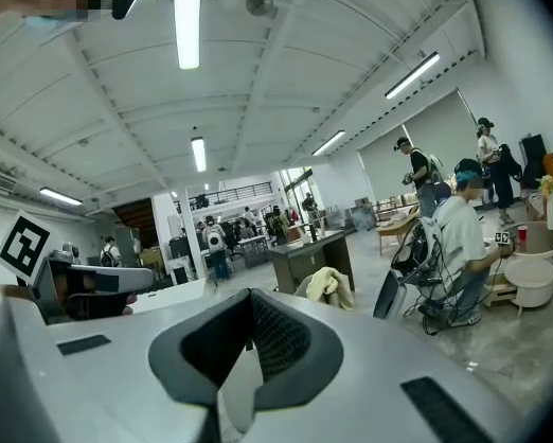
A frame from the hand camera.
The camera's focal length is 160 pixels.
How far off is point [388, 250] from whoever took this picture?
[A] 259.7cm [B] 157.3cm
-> A
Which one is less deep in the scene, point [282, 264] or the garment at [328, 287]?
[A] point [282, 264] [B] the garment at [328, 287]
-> B
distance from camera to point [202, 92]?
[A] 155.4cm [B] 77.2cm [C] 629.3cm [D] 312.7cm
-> A
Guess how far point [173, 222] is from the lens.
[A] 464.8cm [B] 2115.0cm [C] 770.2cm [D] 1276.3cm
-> A
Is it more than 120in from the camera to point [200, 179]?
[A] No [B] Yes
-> B
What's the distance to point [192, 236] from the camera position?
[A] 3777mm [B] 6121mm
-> A
